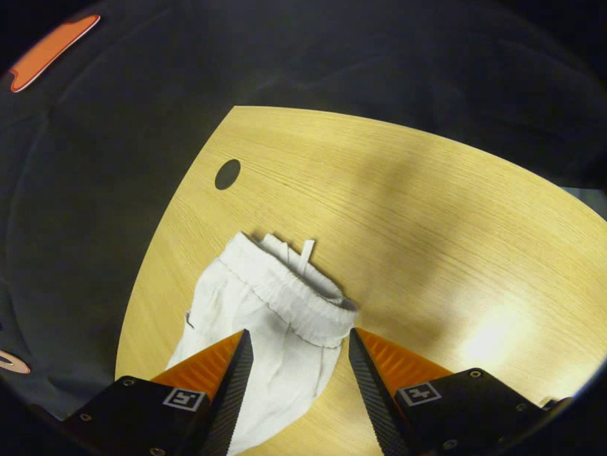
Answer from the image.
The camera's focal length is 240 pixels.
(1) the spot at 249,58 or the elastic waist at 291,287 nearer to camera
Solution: the elastic waist at 291,287
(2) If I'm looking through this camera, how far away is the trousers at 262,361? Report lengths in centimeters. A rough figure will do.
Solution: 17 cm
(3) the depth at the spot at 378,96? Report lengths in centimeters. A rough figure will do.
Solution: 44 cm
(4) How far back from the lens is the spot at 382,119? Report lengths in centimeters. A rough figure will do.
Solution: 48 cm
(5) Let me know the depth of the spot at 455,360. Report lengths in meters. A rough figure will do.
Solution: 0.12 m
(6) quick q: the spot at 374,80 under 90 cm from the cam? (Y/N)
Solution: Y
